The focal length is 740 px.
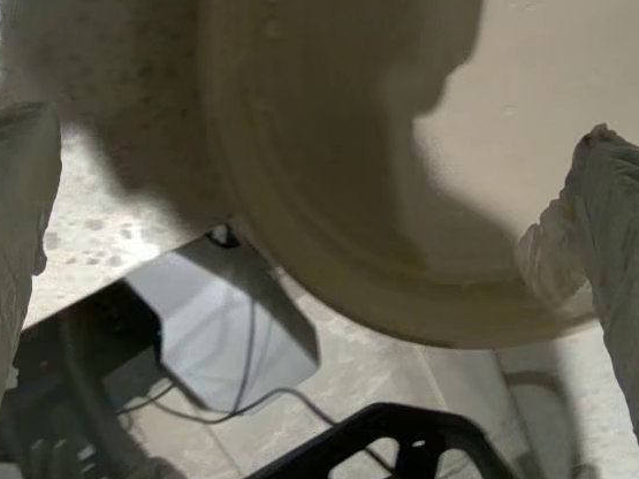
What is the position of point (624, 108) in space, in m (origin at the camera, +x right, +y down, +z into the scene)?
(0.100, -0.043, 0.252)

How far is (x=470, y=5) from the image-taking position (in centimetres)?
22.8

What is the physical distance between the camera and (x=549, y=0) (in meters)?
0.23

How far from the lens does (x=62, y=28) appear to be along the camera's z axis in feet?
0.65

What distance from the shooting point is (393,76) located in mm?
232

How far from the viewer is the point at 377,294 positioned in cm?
23.6

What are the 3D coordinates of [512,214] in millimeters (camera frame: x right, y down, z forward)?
(65, -9, 258)

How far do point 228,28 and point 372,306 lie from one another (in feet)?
0.31

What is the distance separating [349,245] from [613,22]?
10.9 cm

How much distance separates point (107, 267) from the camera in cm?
23.2

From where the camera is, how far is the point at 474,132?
9.66 inches

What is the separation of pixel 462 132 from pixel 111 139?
0.11 metres

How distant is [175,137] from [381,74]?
0.219ft

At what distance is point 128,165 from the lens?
0.22 m

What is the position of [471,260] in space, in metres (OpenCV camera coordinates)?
(0.051, 0.007, 0.258)

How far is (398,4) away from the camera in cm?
22.4

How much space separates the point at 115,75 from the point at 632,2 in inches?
6.38

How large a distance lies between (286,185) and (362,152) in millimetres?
30
